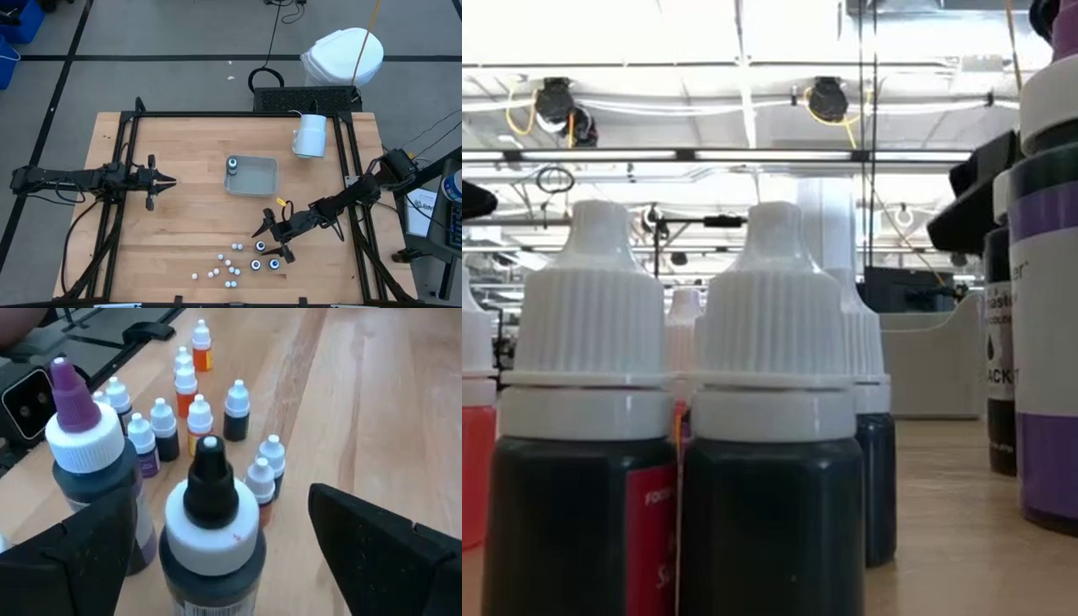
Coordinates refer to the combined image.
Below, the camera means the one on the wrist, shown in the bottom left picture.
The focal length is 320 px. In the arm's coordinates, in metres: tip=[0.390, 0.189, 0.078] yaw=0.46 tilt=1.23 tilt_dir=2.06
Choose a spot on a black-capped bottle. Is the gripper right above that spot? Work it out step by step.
Black-capped bottle: at (210, 528)
Going straight down, the gripper lands at: (224, 597)
Error right in the picture ≈ -0.005 m
Error up in the picture ≈ -0.019 m (measured parallel to the ground, though from here the point appears above the landing spot)
Picture right, in the arm's axes = (cos(yaw), sin(yaw)) = (cos(0.46), sin(0.46)) = (0.896, 0.444)
Picture up, in the arm's axes = (-sin(yaw), cos(yaw)) = (-0.444, 0.896)
Move = error right × picture right + error up × picture up = -0.005 × (0.896, 0.444) + (-0.019) × (-0.444, 0.896) = (0.004, -0.019) m
Target = tip + move = (0.390, 0.189) + (0.004, -0.019) = (0.394, 0.170) m
Length of the move = √(0.004² + (-0.019)²) = 0.019 m
Lined up (within 0.02 m)? 0.019 < 0.02, so yes
